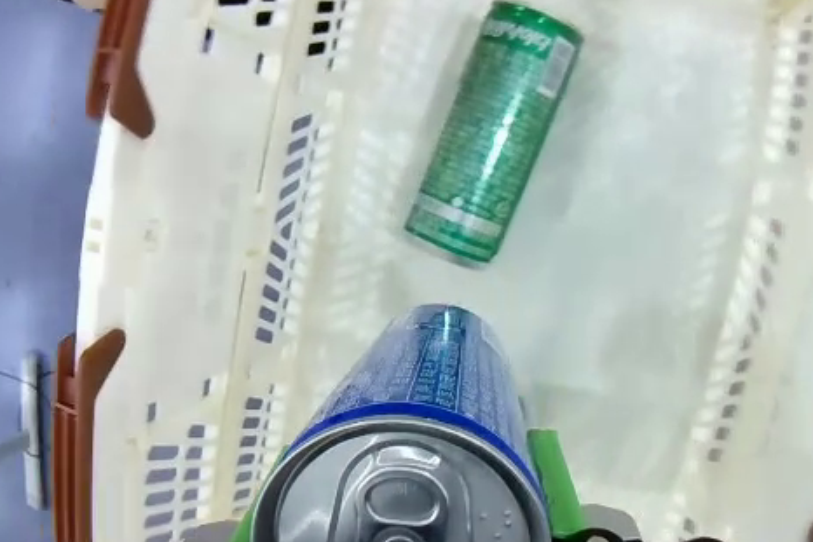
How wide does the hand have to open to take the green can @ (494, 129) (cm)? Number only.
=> 4.8
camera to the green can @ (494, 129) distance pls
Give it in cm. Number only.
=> 29.4
